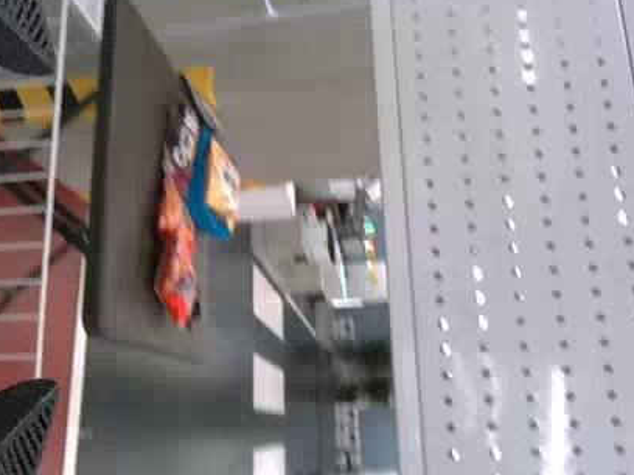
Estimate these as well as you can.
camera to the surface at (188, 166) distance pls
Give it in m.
1.565 m.
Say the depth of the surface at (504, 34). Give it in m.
0.439 m.
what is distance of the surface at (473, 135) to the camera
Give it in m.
0.425 m.
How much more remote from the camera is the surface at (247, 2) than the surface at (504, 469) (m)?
1.525 m.
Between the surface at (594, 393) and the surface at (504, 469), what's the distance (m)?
0.073 m.
